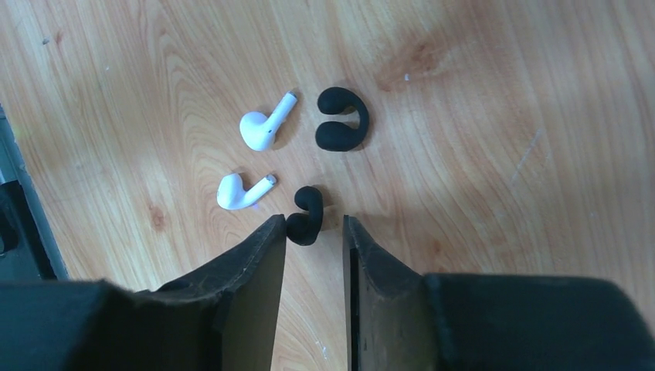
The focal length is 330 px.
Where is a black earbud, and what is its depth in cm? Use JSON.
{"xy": [340, 138], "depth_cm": 13.9}
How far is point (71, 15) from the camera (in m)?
0.201
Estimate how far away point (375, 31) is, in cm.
13.5
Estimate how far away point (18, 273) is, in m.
0.281
